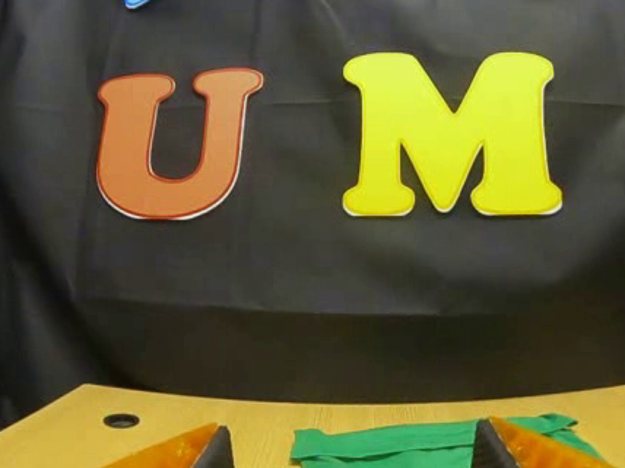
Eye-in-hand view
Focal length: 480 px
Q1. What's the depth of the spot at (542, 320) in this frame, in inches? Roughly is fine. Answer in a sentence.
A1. Relative to the camera, the spot at (542, 320) sits at a depth of 28 in.

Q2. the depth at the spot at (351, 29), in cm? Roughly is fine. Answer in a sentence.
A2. The range from the camera to the spot at (351, 29) is 73 cm.

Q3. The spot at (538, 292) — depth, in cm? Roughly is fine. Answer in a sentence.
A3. In camera coordinates, the spot at (538, 292) has a depth of 70 cm.

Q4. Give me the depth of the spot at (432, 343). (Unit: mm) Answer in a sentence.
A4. The depth of the spot at (432, 343) is 732 mm.

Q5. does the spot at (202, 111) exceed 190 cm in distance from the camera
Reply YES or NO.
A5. NO

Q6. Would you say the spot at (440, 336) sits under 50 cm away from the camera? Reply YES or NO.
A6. NO

